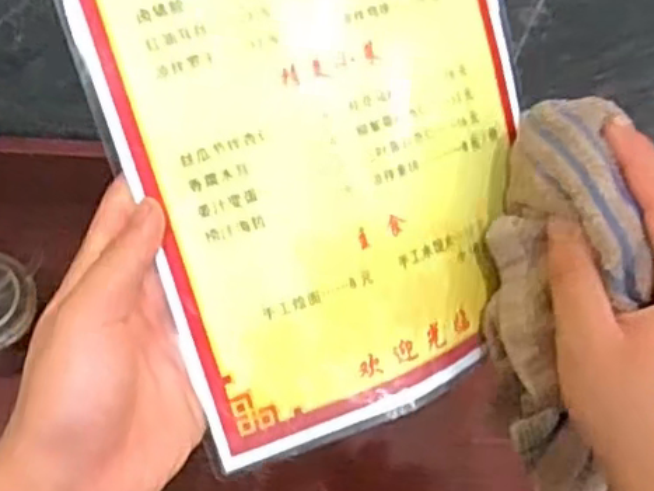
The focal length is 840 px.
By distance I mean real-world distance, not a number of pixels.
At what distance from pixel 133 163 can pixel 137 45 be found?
0.165ft

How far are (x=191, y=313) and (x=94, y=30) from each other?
0.13 m

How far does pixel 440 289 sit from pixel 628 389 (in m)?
0.10

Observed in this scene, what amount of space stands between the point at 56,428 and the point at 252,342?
0.317 feet

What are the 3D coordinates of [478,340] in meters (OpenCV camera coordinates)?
(0.076, 0.047, 0.427)

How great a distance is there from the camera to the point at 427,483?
28.54 inches

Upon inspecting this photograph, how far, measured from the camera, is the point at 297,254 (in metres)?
0.38

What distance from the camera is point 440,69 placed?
0.41 m

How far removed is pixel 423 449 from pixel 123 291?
0.46 m

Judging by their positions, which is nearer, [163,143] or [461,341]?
[163,143]

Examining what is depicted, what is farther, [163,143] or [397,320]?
[397,320]

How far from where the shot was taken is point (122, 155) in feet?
1.17

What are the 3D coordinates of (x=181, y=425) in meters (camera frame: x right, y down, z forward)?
(-0.065, 0.080, 0.369)

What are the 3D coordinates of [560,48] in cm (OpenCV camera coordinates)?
(18.7, -15.8, 67.8)

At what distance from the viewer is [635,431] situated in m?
0.36

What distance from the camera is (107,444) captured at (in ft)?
1.08

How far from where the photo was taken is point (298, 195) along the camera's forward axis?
14.81 inches

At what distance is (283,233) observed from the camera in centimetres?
37.6

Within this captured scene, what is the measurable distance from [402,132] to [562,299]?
0.347 ft

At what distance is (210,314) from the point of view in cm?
37.4
